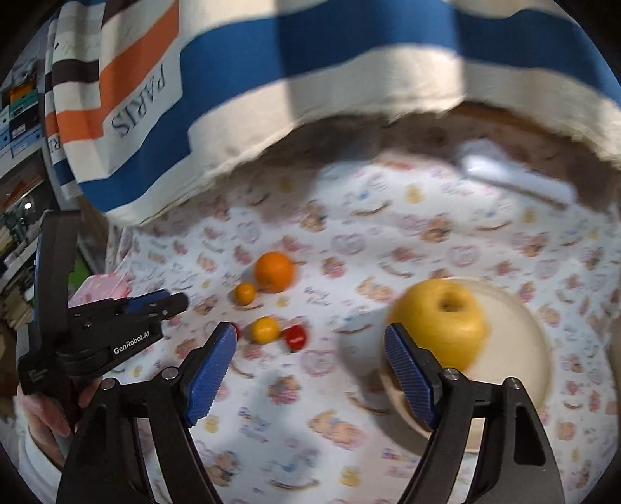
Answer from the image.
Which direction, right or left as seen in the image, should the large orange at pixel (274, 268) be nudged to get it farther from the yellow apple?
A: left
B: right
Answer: A: left
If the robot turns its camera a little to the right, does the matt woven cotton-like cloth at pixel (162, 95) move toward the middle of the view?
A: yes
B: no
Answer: B: no
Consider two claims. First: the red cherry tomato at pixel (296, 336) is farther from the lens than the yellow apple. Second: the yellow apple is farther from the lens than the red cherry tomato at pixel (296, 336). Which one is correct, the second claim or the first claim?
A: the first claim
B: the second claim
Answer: A: the first claim
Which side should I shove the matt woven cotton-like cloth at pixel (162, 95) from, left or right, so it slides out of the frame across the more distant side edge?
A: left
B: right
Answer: A: left
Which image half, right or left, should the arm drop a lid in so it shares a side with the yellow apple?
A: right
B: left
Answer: A: right
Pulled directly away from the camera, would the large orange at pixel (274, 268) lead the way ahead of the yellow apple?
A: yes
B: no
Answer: A: yes
